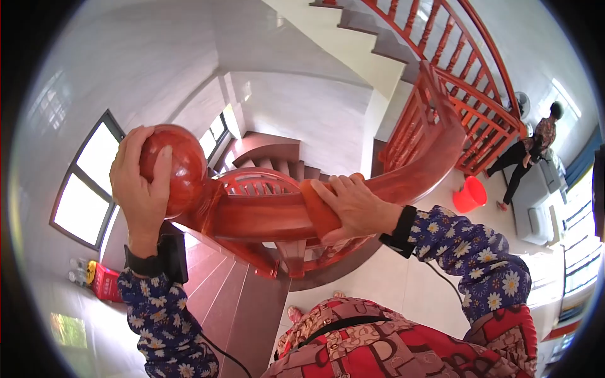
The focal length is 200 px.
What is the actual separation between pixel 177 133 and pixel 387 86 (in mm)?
1527

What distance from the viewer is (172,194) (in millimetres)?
203

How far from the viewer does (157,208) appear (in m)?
0.16

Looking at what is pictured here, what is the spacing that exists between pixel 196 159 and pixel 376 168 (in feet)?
5.03

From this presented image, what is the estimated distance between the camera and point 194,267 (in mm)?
1549

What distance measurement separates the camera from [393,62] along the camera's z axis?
108.1 cm

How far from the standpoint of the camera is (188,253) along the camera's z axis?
1.75 m

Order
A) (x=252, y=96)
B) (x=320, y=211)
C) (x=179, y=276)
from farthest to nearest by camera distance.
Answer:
(x=252, y=96)
(x=320, y=211)
(x=179, y=276)

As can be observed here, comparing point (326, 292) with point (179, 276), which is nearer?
point (179, 276)

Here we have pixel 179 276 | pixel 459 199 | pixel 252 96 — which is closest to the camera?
pixel 179 276

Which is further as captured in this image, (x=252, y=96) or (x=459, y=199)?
(x=252, y=96)

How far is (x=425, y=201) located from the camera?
148.0 cm

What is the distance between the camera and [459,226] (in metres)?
0.23

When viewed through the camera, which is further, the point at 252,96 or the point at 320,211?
the point at 252,96

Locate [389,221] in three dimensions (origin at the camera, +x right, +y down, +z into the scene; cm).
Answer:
(12.3, 4.5, 29.1)

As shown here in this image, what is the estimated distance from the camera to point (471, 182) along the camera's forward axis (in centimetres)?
132.6

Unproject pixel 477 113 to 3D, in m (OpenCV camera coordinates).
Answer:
(1.452, -0.707, 1.138)

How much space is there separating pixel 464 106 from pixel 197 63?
10.448 feet

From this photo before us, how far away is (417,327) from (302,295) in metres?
1.09

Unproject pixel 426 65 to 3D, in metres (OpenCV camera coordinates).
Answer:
(0.774, -0.868, 0.933)

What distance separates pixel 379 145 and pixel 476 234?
165.2 cm

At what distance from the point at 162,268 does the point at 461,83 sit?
181.6cm

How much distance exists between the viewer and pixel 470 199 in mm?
1357
